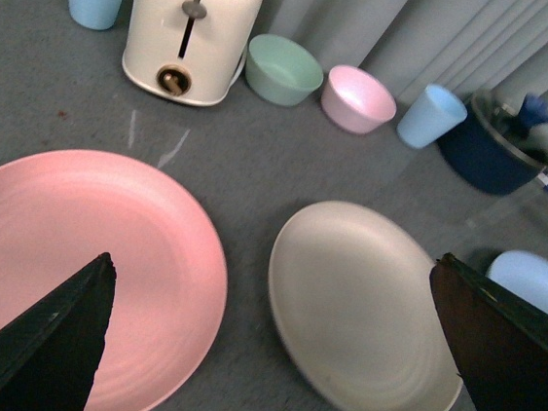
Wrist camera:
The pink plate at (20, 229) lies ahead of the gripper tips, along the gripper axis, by 186mm.
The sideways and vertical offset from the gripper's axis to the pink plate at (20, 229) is 192mm to the left and 124mm down.
